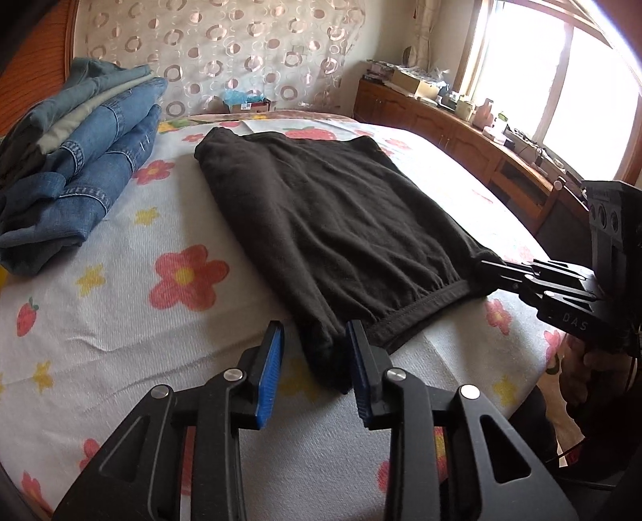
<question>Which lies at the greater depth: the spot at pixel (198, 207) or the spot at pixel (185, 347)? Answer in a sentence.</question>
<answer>In this photo, of the spot at pixel (198, 207) and the spot at pixel (185, 347), the more distant one is the spot at pixel (198, 207).</answer>
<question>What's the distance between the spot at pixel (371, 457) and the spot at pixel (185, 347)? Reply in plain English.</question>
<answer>Straight-line distance, the spot at pixel (371, 457) to the spot at pixel (185, 347): 10.7 centimetres.</answer>
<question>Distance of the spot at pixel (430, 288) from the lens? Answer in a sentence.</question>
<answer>The camera sees the spot at pixel (430, 288) at a depth of 15.7 centimetres.</answer>
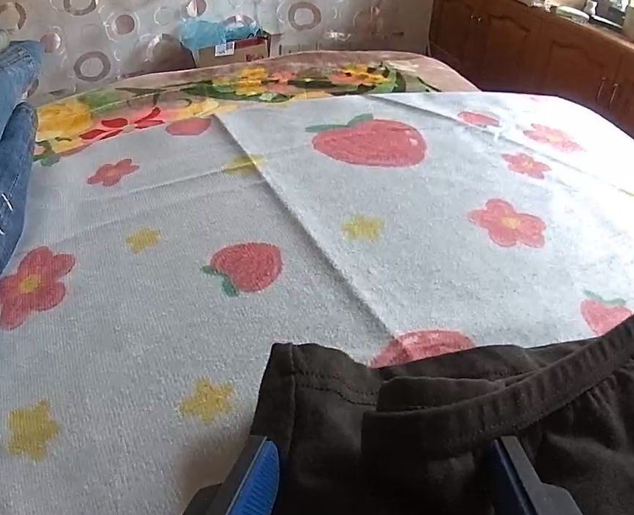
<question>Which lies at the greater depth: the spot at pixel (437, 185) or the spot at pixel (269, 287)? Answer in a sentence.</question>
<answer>In this photo, of the spot at pixel (437, 185) and the spot at pixel (269, 287), the more distant one is the spot at pixel (437, 185).</answer>
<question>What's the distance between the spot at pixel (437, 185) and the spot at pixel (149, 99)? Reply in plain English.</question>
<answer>Straight-line distance, the spot at pixel (437, 185) to the spot at pixel (149, 99): 101.1 centimetres.</answer>
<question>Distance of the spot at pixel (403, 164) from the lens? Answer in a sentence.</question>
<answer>The camera sees the spot at pixel (403, 164) at a depth of 27.0 centimetres.</answer>
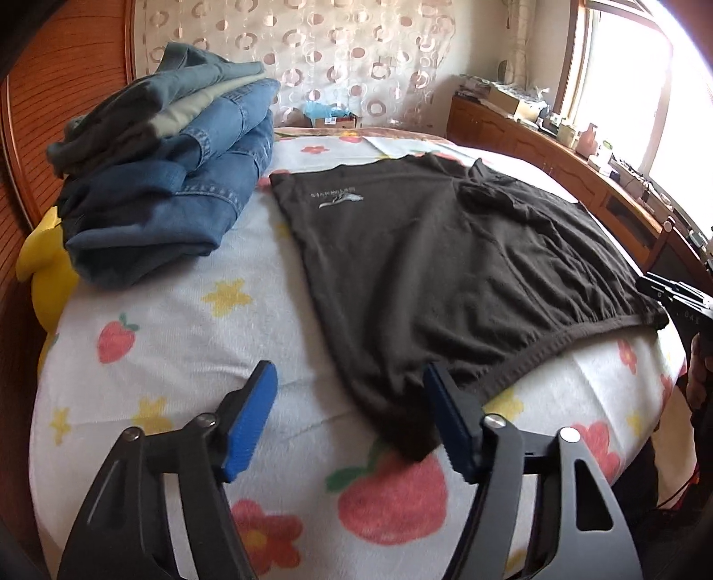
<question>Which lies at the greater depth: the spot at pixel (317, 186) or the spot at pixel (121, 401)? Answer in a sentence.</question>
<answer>In this photo, of the spot at pixel (317, 186) and the spot at pixel (121, 401), the more distant one is the spot at pixel (317, 186).</answer>
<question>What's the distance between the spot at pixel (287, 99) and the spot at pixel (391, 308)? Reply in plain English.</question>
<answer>Straight-line distance, the spot at pixel (287, 99) to the spot at pixel (391, 308): 197.8 centimetres.</answer>
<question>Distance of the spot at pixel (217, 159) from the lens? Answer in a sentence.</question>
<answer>The camera sees the spot at pixel (217, 159) at a depth of 17.6 centimetres.</answer>
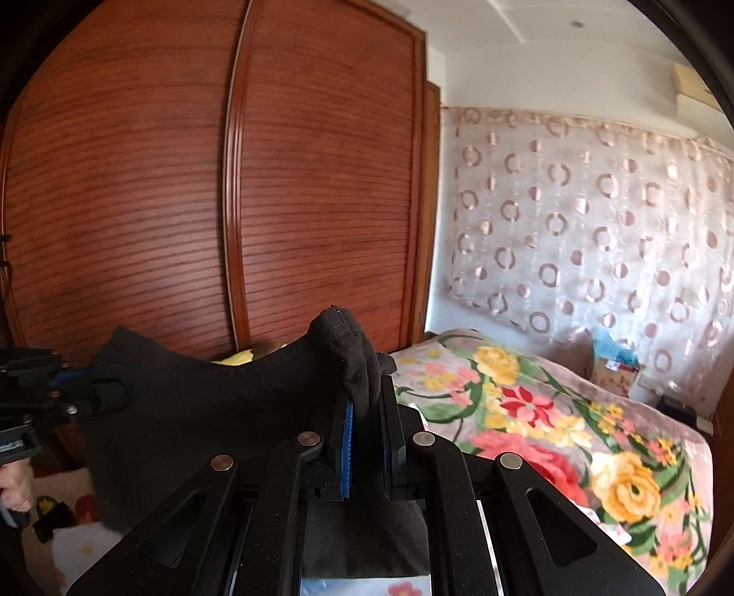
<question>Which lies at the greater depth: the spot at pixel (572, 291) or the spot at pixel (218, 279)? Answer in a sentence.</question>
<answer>In this photo, of the spot at pixel (572, 291) and the spot at pixel (218, 279), the more distant one is the spot at pixel (572, 291).</answer>
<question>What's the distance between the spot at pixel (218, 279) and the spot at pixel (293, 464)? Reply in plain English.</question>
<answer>Straight-line distance, the spot at pixel (218, 279) to the spot at pixel (293, 464): 82.0 centimetres.</answer>
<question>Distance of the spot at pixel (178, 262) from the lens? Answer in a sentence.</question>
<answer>The camera sees the spot at pixel (178, 262) at a depth of 66.0 centimetres.</answer>
